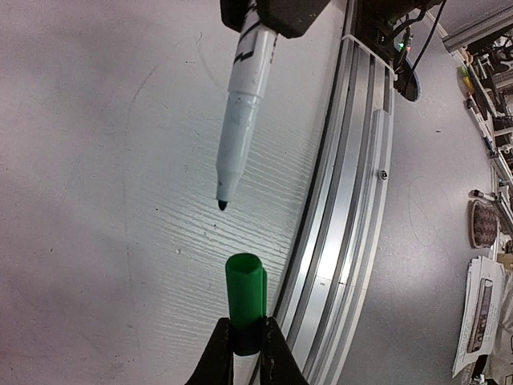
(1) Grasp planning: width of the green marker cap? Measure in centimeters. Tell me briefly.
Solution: The green marker cap: about 1.2cm.
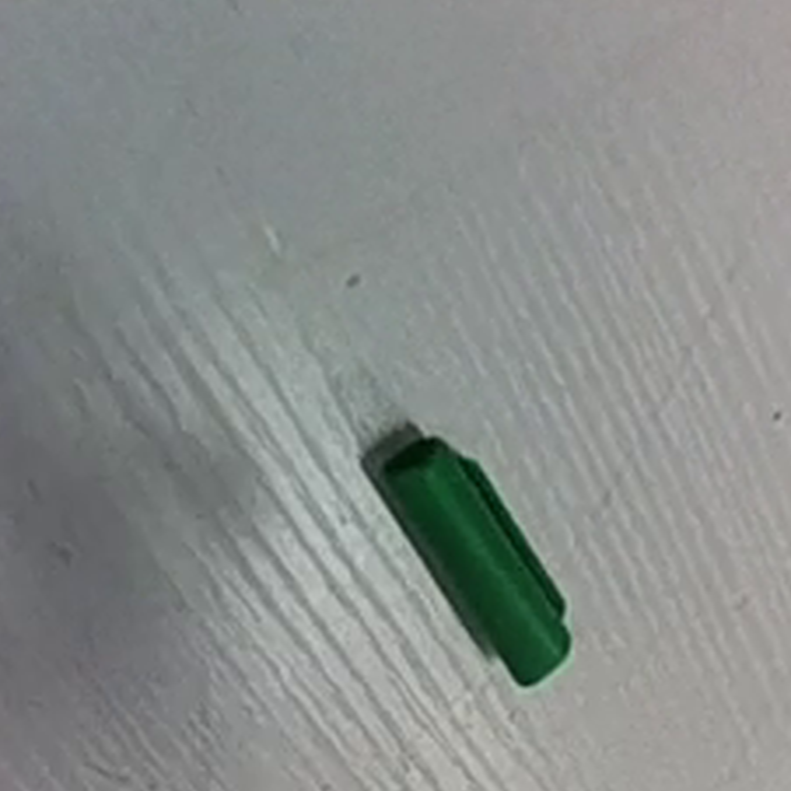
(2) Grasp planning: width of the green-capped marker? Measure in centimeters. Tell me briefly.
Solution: The green-capped marker: about 1.4cm.
